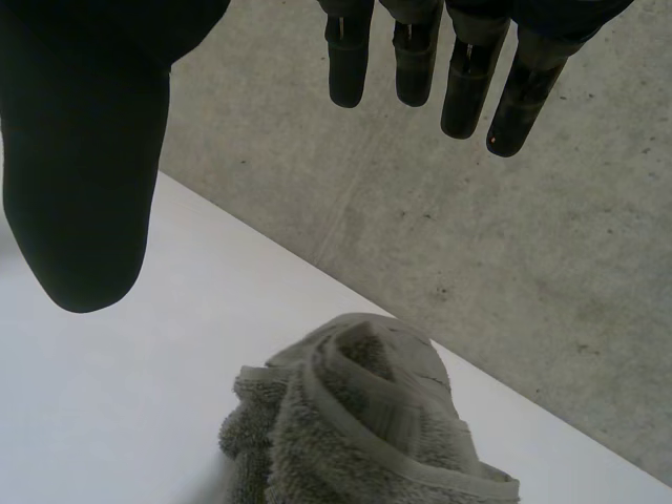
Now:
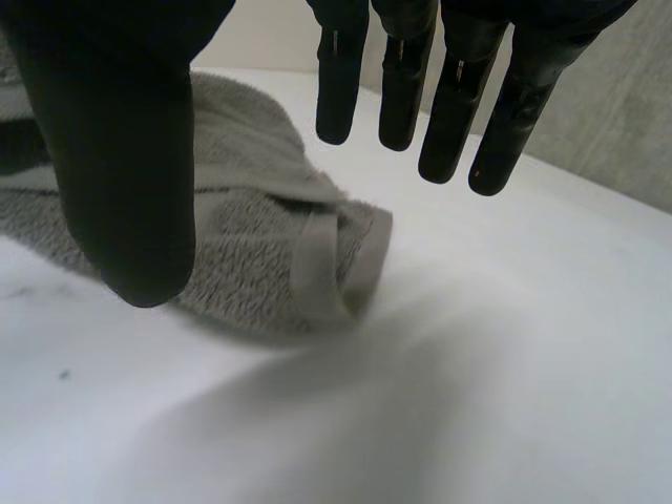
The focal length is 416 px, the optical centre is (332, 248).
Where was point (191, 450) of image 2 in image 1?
out of view
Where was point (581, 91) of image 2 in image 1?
[316, 197]
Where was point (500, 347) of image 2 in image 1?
[91, 482]
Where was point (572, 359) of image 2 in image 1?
[169, 483]
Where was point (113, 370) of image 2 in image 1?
out of view
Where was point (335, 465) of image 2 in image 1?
out of view
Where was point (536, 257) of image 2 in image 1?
[206, 365]
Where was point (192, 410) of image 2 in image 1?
out of view
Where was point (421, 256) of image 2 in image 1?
[64, 377]
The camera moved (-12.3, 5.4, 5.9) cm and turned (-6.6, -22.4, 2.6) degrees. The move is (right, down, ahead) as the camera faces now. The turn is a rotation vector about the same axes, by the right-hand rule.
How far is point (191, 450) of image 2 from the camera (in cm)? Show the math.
Same point in image 1: out of view, so can't triangulate
Estimated depth ≈ 14.2 cm
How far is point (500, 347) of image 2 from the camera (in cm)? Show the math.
Same point in image 1: (91, 482)
Lens distortion: small
With the camera's turn undone = (91, 482) rotated by (6.6, 22.4, -2.6) degrees = (290, 404)
Disparity in x = 290 - 500 = -210 px
Pixels from centre = 290 - 332 = -42 px
Depth = (focal length · move right - pixels from centre · move ahead) / disparity = (416 · (-12.3) - (-42) · 5.9) / (-210) = (-5116.8 - (-247.8)) / (-210) = -4869 / (-210) = 23.2 cm
